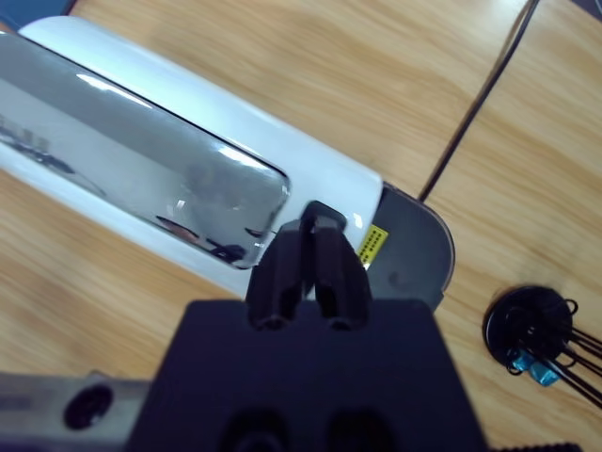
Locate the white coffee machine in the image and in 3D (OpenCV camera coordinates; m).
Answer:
(311,160), at (0.002, -0.037, 0.131)

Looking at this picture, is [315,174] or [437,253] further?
[437,253]

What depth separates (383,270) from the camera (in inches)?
7.05

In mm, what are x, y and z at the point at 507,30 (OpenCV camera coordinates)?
(225, -235, 306)

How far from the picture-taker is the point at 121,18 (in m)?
0.319

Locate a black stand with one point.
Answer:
[530, 329]

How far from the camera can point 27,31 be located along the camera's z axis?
0.402 ft

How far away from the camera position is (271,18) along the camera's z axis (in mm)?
314

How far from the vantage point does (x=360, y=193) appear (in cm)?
13.0

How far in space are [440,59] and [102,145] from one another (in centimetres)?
34.6

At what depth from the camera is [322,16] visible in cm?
31.2

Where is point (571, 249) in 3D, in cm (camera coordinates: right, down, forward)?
(32.3, 1.3, 33.7)

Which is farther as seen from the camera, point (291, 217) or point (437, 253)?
point (437, 253)

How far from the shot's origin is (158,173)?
12.6 cm

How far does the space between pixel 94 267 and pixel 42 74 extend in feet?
1.011

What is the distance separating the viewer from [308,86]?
32.3 cm

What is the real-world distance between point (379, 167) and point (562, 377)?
0.958 feet

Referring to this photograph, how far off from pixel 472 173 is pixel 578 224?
14.8 centimetres

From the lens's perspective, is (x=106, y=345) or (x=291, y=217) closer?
(x=291, y=217)
